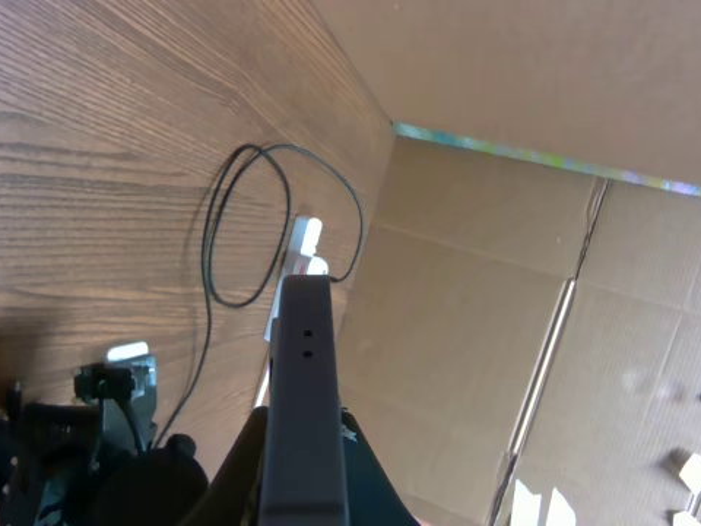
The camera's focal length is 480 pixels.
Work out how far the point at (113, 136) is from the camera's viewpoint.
~0.368 metres

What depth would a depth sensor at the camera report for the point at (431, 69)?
~0.712 metres

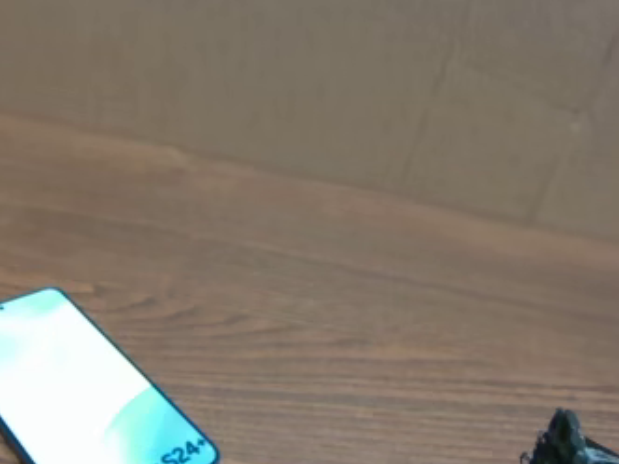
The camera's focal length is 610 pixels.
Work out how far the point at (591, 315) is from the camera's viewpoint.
~0.526 metres

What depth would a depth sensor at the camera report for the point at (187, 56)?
~0.571 metres

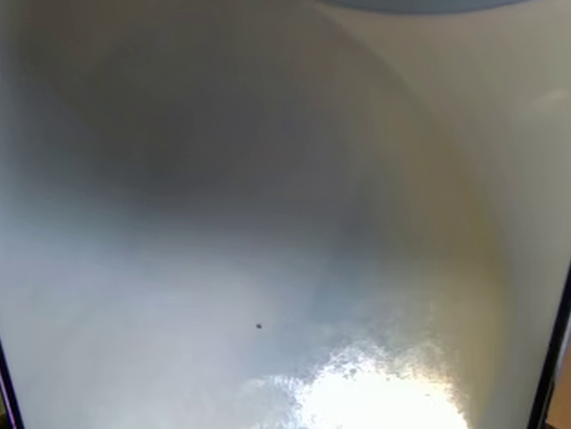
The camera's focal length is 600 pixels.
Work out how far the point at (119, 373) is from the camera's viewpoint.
~0.079 metres

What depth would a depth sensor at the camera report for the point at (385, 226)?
~0.070 metres

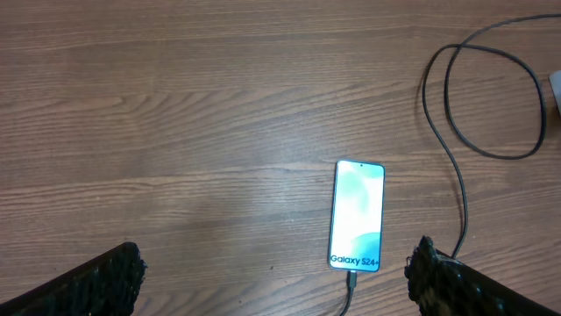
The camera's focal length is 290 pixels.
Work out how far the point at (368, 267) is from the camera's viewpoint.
~0.408 metres

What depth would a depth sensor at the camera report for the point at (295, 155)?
~0.433 metres

